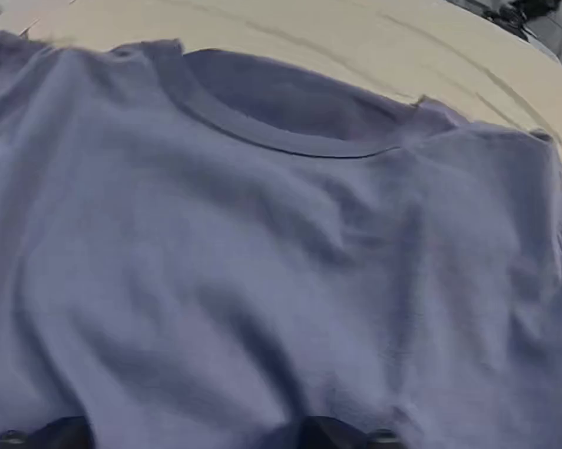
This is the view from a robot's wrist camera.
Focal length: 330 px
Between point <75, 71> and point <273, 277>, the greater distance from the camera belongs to point <75, 71>.
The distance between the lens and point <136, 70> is 19 centimeters.
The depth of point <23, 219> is 12 centimeters.
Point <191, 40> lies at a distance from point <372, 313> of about 27 centimeters.
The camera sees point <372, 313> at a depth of 13 centimeters.
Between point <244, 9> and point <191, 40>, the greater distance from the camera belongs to point <244, 9>.
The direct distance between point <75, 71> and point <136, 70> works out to 4 centimeters.
